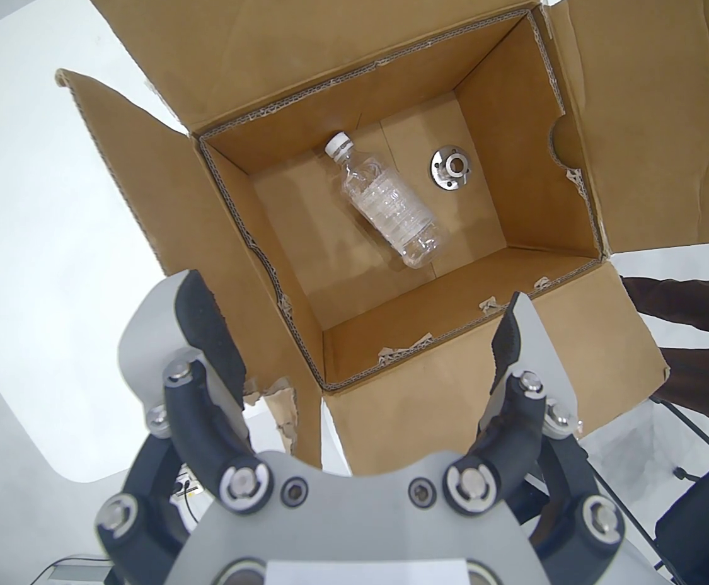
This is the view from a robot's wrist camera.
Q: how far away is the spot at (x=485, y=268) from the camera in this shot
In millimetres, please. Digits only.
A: 376
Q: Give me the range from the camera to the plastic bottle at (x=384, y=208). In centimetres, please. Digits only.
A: 35.6
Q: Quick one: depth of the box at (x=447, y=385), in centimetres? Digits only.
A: 26.1
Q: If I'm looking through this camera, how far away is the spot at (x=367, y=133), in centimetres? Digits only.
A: 37.1
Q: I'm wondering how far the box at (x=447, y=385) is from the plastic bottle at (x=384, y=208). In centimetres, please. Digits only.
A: 20.8
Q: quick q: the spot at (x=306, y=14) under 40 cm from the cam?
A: yep
